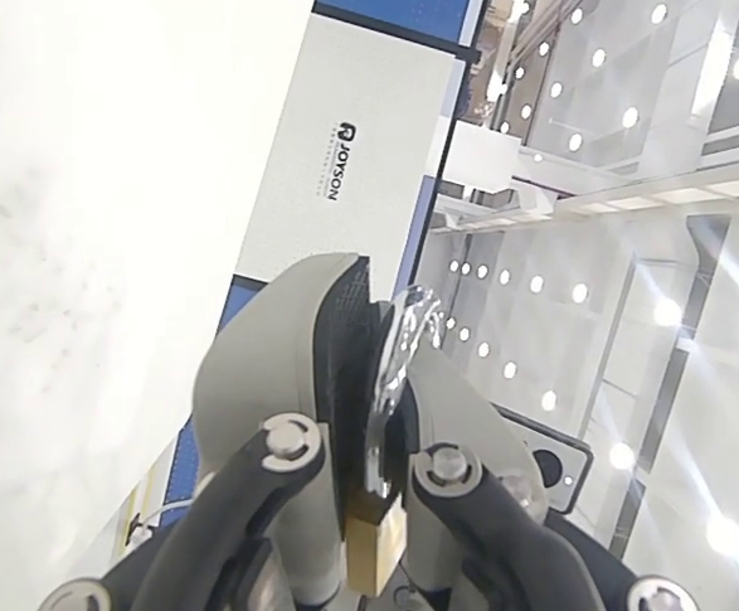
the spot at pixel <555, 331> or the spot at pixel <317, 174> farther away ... the spot at pixel <555, 331>
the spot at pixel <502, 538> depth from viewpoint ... 8 cm
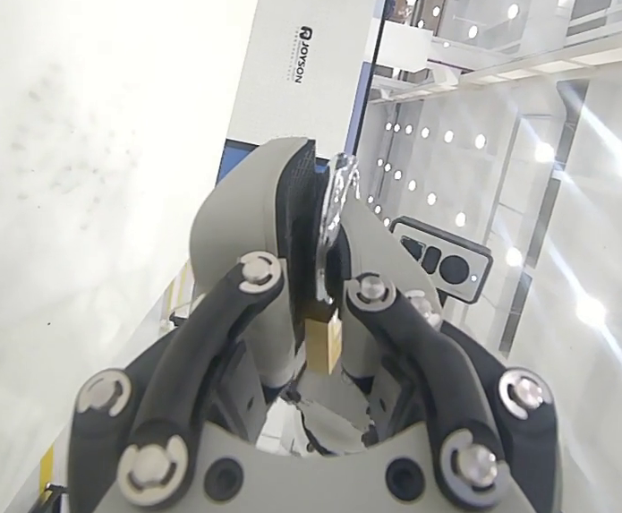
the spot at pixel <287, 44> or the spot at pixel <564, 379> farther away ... the spot at pixel <564, 379>
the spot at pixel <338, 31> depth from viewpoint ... 256 cm
